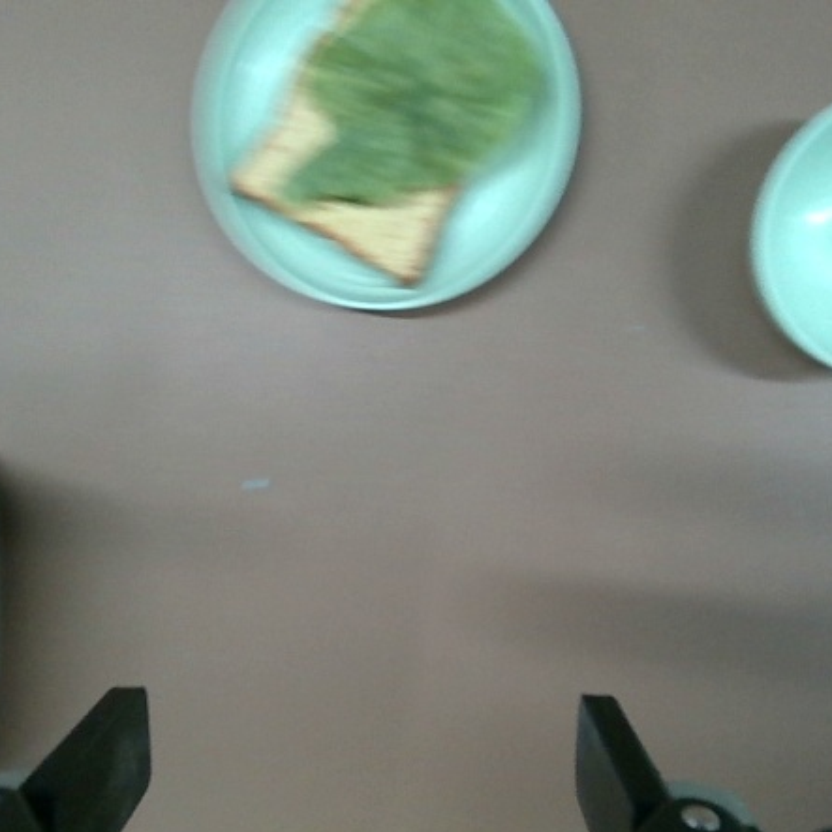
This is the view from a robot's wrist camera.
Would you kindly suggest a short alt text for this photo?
Bread topped with greens on a mint plate
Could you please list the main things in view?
Plate, bread slice, green leafy topping, part of a mint-coloured dish, dark gripper fingers
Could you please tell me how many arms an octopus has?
Eight arms
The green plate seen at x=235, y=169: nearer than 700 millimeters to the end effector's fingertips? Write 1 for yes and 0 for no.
1
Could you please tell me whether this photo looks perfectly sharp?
No, it looks somewhat blurry, especially towards the top.
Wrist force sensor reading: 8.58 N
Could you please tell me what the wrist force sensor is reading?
8.58 N
